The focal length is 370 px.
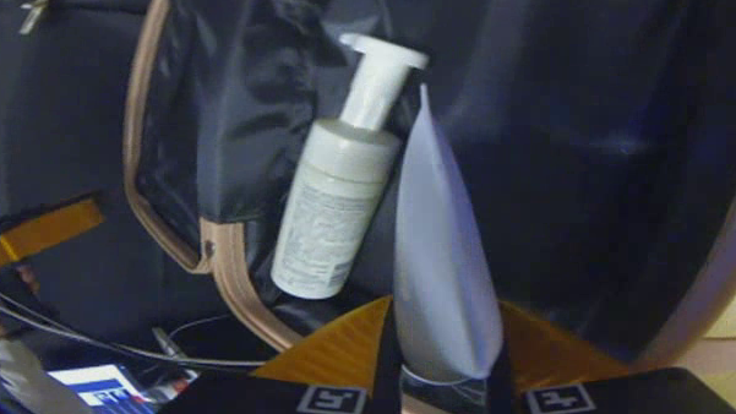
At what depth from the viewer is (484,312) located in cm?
10.0

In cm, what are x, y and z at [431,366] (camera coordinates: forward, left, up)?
(10.5, -1.8, -5.8)

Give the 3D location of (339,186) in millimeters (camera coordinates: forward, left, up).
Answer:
(215, 16, 13)

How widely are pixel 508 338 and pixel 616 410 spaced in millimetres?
53

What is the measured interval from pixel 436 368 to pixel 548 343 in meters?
0.04

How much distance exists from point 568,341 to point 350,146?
0.15 metres

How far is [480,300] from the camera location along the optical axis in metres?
0.10

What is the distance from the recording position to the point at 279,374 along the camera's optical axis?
9.5cm

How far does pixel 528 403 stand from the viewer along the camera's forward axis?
0.07 meters

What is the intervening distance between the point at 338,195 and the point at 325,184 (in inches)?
0.42

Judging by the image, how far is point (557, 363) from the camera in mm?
89

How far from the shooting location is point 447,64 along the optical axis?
20.0 centimetres

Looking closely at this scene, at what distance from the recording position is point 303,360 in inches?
4.07

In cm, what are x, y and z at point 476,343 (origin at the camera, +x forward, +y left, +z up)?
(9.6, -2.9, -4.5)

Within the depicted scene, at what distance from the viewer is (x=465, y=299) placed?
0.10 metres

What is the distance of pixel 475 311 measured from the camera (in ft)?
0.32

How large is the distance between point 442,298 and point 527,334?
0.04 meters
